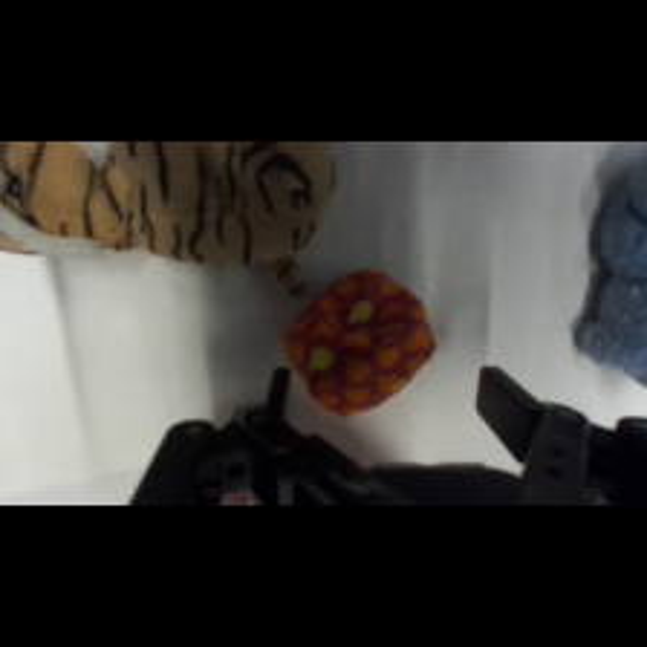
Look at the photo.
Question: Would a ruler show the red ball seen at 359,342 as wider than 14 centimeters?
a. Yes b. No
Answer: b

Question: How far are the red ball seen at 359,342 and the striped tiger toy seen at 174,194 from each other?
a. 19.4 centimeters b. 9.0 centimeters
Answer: b

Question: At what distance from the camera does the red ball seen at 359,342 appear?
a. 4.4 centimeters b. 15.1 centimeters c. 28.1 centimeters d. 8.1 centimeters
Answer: b

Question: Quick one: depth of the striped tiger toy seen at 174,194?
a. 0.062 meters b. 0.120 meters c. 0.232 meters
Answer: b

